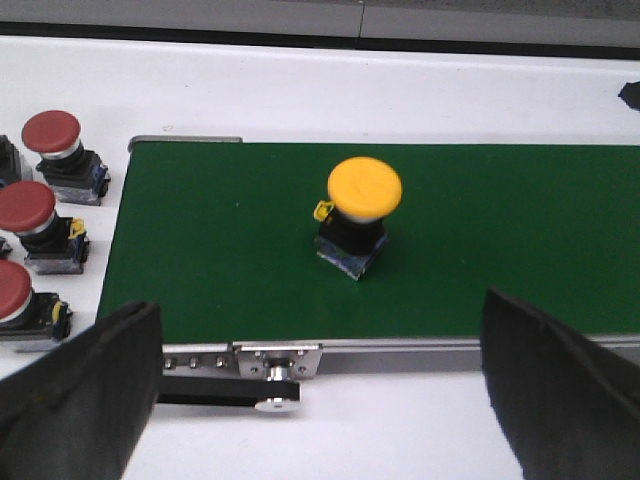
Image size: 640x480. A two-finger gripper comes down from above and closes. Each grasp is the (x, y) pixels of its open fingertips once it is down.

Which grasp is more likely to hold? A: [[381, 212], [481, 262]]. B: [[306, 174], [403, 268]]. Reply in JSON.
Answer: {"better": "B", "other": "finger_hits_object"}

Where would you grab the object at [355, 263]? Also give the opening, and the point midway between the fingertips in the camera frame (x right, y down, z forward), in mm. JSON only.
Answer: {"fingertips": [[306, 201], [412, 224]], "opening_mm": 61, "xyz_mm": [22, -3, 278]}

